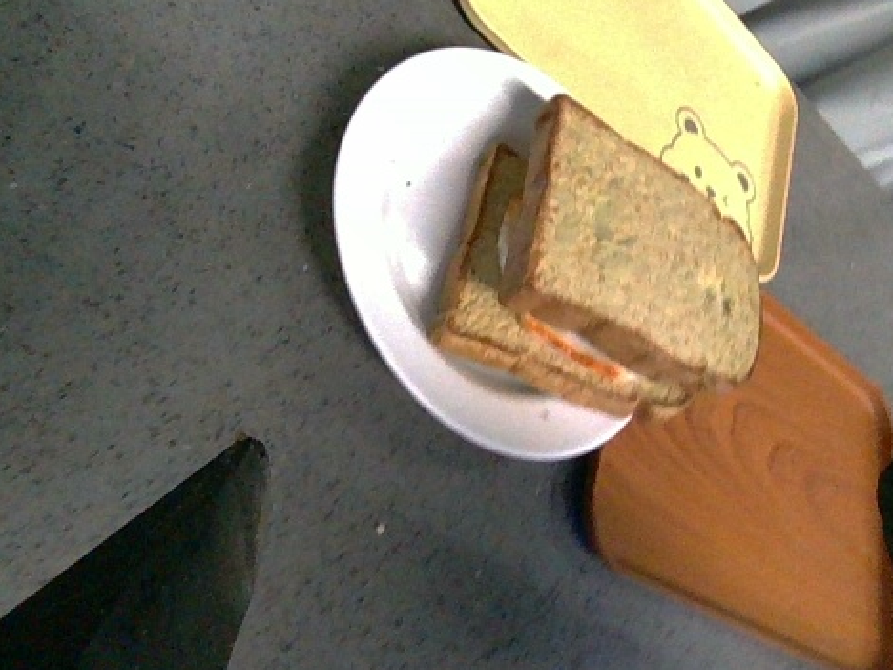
The distance from the fingertips to the plate at (x=422, y=128) is 10.5 inches.
